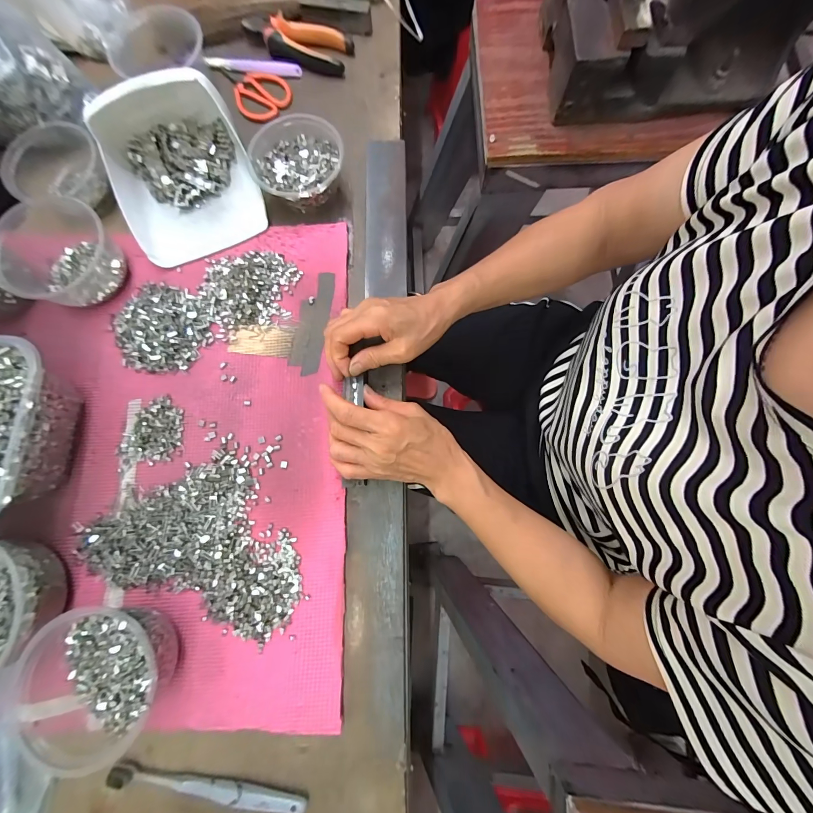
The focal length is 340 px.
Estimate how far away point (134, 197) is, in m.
0.354
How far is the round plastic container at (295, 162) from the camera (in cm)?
41.0
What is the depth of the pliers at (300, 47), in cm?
47.2
